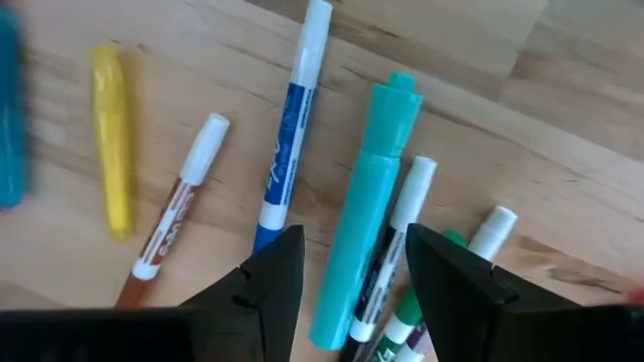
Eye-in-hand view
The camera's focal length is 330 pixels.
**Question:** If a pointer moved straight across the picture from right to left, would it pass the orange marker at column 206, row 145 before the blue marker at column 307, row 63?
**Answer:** No.

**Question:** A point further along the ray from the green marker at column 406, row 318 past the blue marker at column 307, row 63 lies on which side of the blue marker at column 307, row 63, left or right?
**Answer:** Left.

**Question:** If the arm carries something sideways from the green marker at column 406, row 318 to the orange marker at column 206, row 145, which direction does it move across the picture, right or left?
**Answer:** Left.

